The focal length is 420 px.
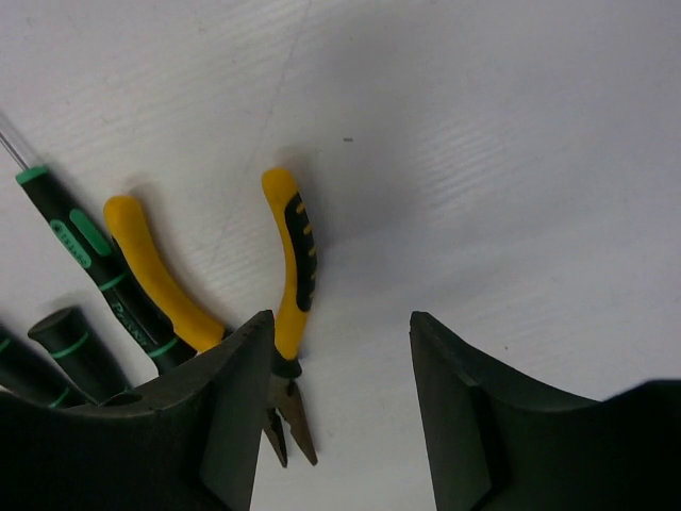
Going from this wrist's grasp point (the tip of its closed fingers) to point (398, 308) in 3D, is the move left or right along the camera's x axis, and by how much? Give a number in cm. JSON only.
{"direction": "right", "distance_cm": 2.5}

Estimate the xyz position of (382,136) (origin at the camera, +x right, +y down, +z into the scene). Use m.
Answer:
(0.013, -0.043, 0.148)

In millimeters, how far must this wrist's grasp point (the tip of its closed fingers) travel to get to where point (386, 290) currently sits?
36

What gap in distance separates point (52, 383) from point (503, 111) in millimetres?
225

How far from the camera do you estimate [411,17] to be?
0.131 meters

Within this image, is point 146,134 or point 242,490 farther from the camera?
point 146,134

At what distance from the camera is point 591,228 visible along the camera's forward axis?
165 millimetres

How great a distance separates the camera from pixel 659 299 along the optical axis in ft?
0.595

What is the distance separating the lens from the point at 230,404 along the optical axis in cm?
9.5

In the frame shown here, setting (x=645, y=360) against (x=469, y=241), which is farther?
(x=645, y=360)

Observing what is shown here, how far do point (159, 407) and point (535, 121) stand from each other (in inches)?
5.67

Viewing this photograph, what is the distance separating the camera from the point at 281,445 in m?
0.217

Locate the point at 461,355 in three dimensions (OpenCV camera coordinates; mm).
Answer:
(28, 23, 101)

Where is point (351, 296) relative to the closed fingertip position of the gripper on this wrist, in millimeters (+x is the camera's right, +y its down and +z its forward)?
(5, -7, 30)

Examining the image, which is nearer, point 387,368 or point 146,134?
point 146,134

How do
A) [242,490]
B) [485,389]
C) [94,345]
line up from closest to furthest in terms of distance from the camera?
[485,389], [242,490], [94,345]

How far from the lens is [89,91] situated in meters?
0.140

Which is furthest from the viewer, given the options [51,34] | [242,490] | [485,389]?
[51,34]

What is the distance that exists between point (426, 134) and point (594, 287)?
0.101 metres

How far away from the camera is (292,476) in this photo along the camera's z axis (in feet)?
0.768

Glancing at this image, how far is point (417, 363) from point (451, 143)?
78mm

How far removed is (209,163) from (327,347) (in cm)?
9.5

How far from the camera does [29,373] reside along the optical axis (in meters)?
0.186

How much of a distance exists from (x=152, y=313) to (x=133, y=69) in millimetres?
91

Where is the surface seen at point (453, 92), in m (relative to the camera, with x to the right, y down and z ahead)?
(0.037, -0.056, 0.141)

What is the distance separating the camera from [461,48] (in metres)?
0.135

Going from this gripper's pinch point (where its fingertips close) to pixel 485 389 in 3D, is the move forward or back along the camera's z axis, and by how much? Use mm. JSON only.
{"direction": "back", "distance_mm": 70}
